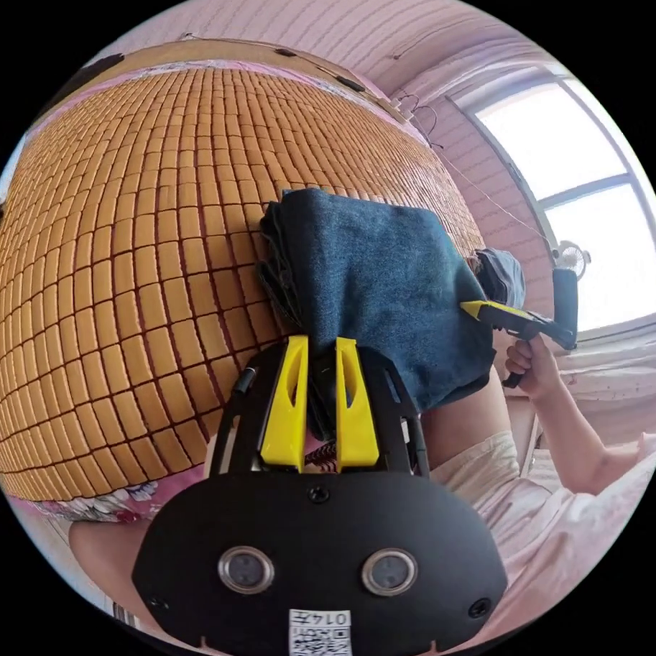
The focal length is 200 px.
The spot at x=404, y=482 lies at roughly 1.8 in from the camera.
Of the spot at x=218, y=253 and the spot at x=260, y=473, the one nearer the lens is the spot at x=260, y=473.
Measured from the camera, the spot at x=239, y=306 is 7.5 in away.
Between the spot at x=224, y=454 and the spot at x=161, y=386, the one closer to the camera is the spot at x=224, y=454.
